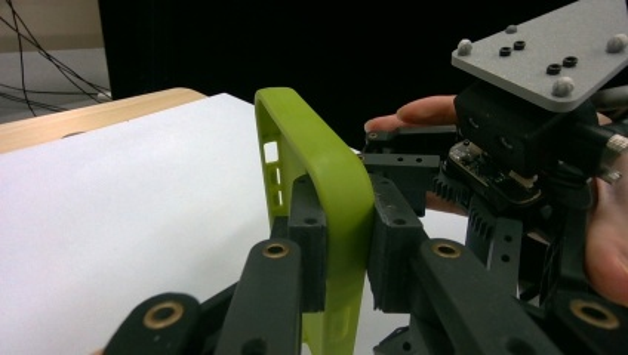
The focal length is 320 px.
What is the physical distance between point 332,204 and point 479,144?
0.103 meters

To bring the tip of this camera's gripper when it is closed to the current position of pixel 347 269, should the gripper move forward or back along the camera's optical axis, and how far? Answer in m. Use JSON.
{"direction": "back", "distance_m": 0.018}

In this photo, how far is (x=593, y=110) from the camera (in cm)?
12.5

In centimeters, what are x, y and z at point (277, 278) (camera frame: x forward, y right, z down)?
(6.3, -0.7, 2.0)

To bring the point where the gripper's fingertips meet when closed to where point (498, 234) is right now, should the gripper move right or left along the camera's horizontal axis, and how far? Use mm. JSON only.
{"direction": "right", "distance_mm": 69}

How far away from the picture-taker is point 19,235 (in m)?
0.246

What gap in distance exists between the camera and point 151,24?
3.910ft

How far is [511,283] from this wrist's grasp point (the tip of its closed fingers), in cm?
7.2

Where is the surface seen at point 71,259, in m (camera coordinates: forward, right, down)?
(0.239, -0.181, 0.061)

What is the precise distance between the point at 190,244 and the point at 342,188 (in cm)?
23.1

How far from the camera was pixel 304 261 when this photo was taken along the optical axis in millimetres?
80

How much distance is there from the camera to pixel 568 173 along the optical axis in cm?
14.0

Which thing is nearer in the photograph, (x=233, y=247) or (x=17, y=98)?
(x=233, y=247)

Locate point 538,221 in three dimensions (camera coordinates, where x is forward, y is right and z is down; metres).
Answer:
(0.143, 0.101, 0.019)

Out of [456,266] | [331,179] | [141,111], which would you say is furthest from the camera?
[141,111]

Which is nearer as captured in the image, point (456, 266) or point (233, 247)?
point (456, 266)

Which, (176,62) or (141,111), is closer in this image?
(141,111)

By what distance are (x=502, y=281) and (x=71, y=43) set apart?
1.857m

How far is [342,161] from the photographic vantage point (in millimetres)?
95

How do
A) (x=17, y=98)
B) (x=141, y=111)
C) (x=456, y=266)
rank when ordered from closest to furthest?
(x=456, y=266) < (x=141, y=111) < (x=17, y=98)

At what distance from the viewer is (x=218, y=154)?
1.360 feet

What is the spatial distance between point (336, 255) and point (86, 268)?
23.3 centimetres

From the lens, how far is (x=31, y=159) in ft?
1.051

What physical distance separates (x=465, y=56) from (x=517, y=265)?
0.090 meters

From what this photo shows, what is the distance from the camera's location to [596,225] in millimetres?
126

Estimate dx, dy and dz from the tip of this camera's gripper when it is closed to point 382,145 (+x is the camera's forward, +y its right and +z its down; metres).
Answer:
(0.086, 0.034, -0.028)

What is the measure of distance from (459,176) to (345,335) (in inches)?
3.88
